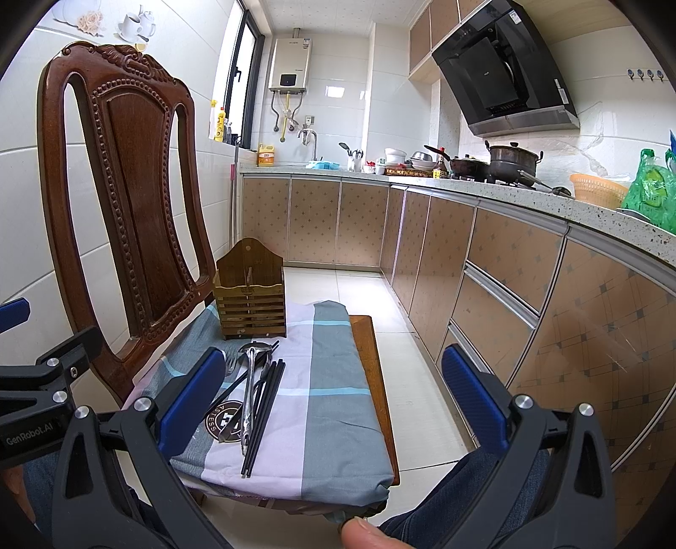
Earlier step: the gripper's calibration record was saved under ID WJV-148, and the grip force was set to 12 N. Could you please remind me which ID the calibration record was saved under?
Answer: The calibration record was saved under ID WJV-148.
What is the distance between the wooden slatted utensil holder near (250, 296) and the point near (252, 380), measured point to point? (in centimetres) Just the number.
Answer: 16.1
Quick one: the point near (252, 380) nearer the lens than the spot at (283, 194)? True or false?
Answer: true
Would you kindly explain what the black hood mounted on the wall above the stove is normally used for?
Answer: It is normally used to draw away smoke, steam and cooking smells.
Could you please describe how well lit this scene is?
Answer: Bright and evenly lit
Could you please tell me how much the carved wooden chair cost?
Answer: I'm sorry, but the chair's price can't be determined from the photo.
